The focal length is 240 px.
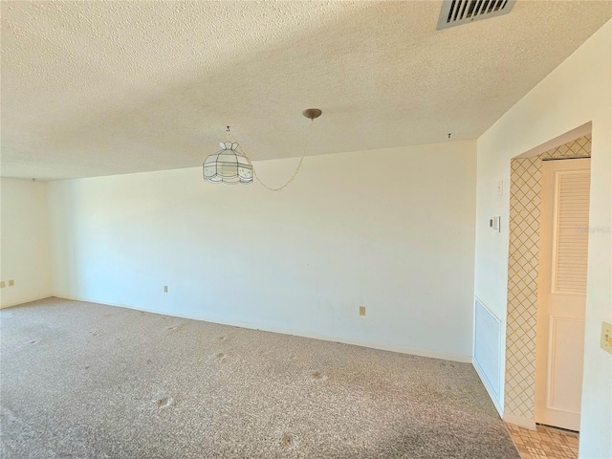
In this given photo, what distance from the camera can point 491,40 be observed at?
113cm

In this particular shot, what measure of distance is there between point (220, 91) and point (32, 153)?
306 cm

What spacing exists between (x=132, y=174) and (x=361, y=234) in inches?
162

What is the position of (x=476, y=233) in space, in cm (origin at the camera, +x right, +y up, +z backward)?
(183, -5, -260)

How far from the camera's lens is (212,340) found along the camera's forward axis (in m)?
3.24

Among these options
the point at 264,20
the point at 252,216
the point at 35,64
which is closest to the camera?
the point at 264,20

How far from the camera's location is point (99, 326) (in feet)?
12.2

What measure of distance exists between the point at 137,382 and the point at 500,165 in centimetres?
392

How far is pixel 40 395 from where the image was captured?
2232 mm

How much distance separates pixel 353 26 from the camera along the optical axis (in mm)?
1045

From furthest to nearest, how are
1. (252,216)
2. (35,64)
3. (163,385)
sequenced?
(252,216) → (163,385) → (35,64)

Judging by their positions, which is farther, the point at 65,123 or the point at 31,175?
the point at 31,175

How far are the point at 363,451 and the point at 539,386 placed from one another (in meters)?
1.45

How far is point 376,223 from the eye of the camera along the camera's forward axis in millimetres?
2975

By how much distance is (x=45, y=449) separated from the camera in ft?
5.52

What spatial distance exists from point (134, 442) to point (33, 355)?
236cm

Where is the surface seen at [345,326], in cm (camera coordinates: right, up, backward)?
(52, -126, -314)

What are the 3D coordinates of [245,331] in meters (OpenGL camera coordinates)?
(-0.89, -1.49, -3.53)

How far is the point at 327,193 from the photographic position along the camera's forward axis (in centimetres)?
316

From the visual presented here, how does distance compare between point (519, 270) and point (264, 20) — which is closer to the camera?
point (264, 20)

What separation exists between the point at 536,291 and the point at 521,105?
4.46ft

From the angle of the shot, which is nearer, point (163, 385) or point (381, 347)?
point (163, 385)

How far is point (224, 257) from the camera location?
12.3 ft
